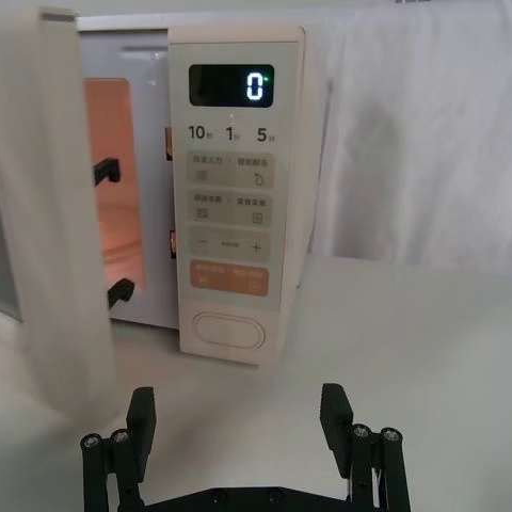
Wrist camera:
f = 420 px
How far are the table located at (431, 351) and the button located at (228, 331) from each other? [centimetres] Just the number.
19

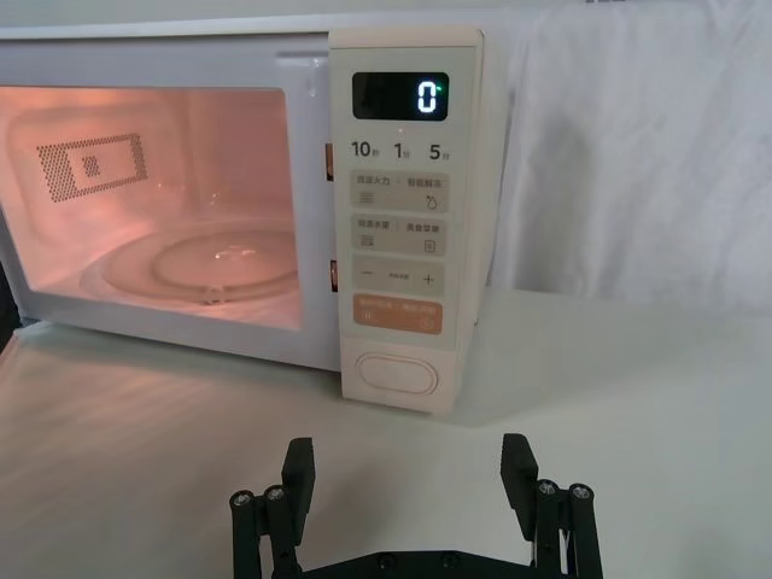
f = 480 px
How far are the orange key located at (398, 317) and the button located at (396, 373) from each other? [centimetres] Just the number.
4

